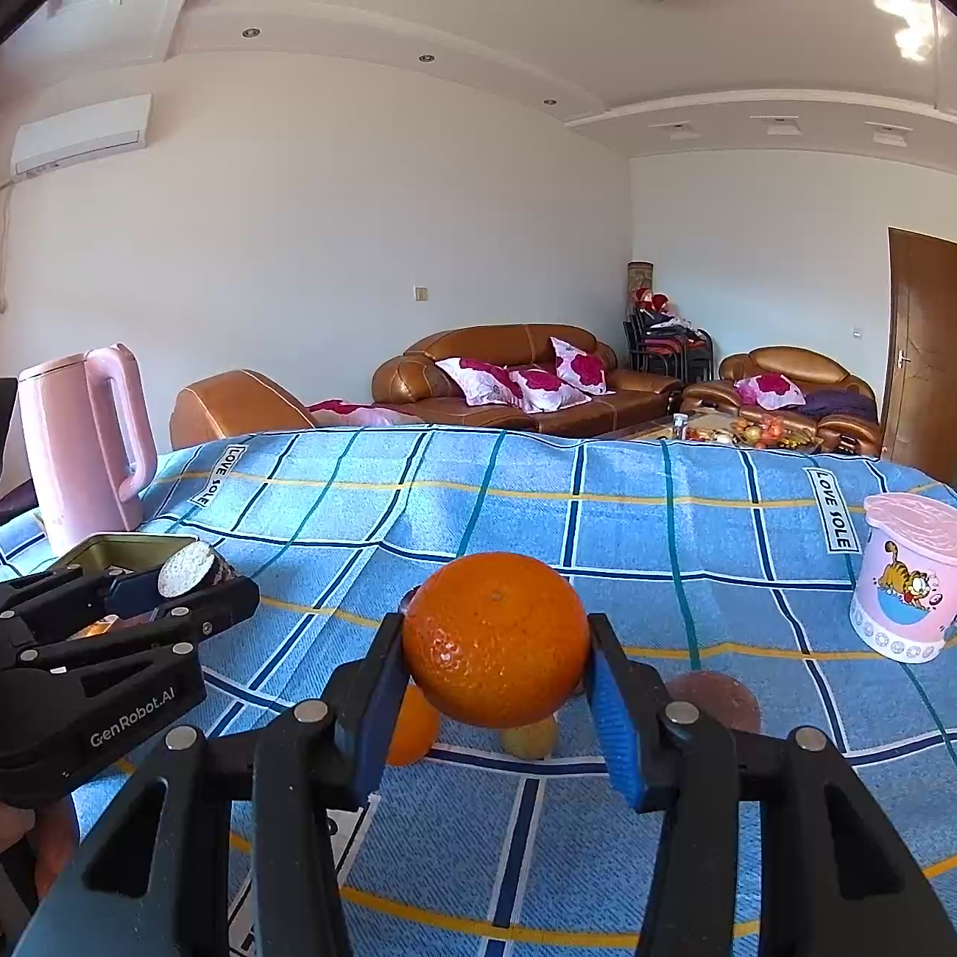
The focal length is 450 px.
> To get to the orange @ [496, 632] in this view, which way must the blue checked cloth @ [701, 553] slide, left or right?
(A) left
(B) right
A
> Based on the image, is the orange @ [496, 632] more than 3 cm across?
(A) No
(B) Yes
B
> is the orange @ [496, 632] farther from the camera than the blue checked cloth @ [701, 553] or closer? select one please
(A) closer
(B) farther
A
